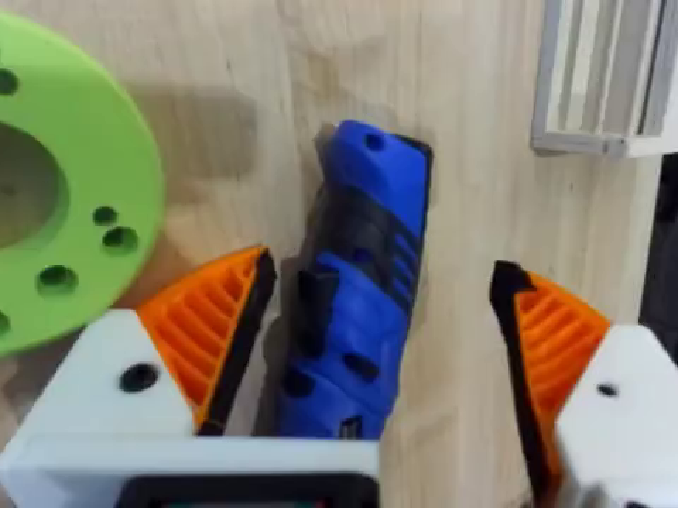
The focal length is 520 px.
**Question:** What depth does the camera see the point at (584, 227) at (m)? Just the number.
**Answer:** 0.338

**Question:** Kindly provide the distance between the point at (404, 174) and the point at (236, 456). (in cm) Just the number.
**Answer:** 11.1

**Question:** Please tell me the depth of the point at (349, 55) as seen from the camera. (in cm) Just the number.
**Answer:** 20.1

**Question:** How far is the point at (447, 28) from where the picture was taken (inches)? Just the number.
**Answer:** 8.9

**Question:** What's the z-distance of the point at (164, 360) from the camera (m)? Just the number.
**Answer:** 0.150

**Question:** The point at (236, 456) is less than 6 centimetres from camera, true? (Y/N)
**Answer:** N.

